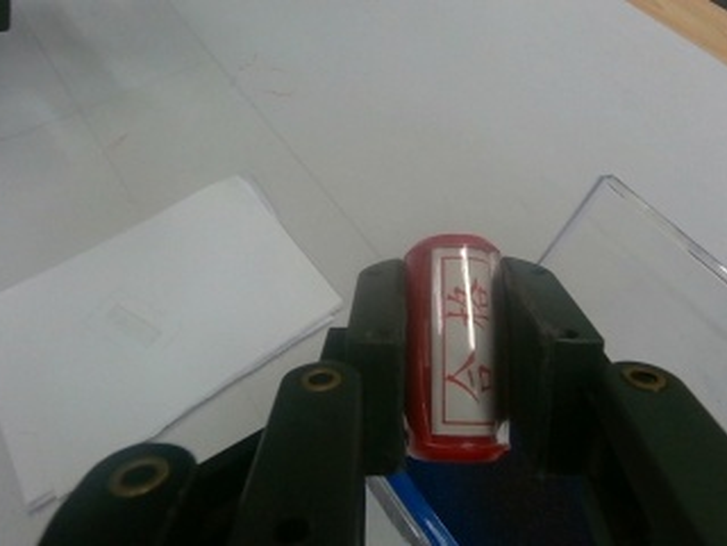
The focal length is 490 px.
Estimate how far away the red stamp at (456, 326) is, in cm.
9.6
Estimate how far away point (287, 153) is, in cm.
29.6
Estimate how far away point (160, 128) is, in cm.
30.3
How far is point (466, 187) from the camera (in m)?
0.287
